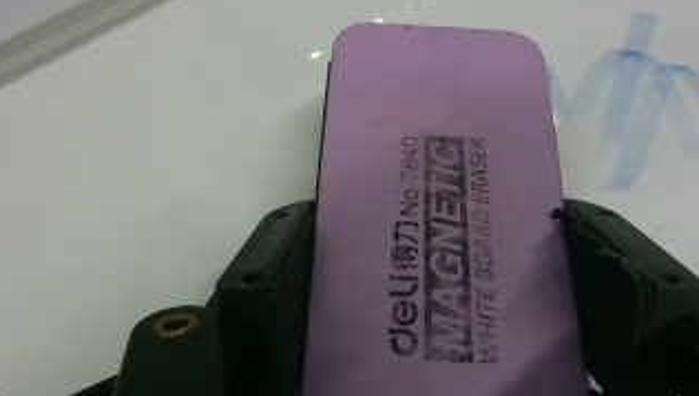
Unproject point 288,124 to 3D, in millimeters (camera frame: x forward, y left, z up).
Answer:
(147, 18, 22)

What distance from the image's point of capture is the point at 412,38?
105 mm

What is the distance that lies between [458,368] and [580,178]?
0.08 meters

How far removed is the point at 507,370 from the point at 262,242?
0.04 metres

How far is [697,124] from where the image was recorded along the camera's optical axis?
0.426 ft

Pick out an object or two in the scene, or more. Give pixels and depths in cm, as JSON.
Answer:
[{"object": "scribble", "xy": [673, 98], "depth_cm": 13.5}, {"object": "eraser", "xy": [436, 277], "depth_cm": 8.1}]

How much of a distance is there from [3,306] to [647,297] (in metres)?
0.15

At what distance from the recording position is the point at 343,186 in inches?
3.53

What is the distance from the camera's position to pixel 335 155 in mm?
93

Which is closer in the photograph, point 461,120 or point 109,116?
point 461,120

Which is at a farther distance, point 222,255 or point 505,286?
point 222,255

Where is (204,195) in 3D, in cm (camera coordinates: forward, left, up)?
(14.0, 4.0, 0.0)

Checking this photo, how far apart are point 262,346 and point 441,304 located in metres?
0.03

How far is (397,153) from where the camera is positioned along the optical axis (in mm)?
92

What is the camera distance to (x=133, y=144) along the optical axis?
0.15 m

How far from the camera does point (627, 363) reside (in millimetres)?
65

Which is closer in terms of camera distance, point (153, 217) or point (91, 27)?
point (153, 217)

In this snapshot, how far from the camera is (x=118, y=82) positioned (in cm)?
16.2
